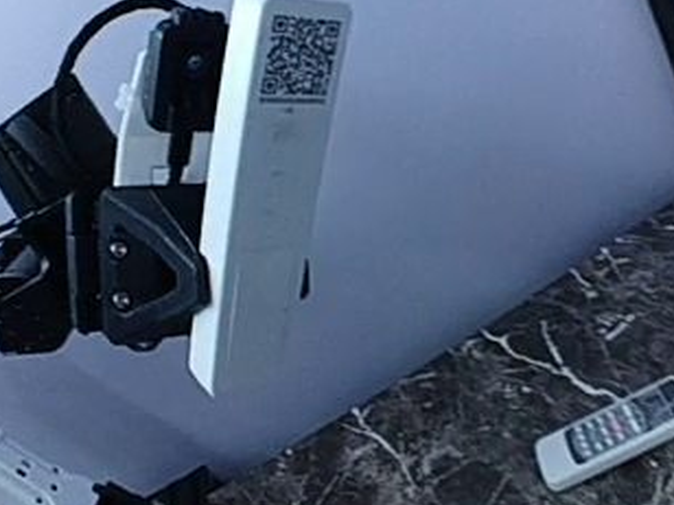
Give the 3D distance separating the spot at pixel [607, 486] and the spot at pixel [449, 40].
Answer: 456 millimeters
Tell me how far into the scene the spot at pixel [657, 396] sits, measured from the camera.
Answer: 554 millimeters
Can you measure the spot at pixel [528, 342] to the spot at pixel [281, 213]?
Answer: 528 millimeters
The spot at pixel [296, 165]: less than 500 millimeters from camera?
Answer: yes
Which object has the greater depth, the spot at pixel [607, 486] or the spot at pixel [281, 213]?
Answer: the spot at pixel [607, 486]
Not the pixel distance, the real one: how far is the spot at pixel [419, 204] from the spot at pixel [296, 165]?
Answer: 544 millimeters
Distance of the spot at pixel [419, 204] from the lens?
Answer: 782 millimeters
